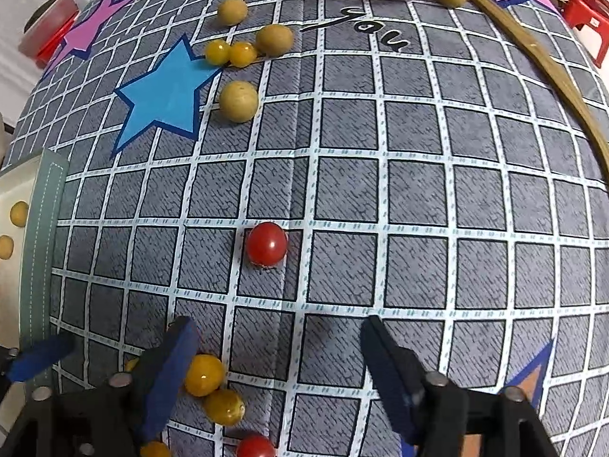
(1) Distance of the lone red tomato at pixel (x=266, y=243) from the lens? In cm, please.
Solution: 14.1 cm.
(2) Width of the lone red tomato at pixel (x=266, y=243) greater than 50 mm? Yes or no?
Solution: No.
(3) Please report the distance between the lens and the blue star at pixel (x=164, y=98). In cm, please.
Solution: 20.4 cm.
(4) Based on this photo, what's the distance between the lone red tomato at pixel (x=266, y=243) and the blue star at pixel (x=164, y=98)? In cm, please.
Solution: 16.0 cm.
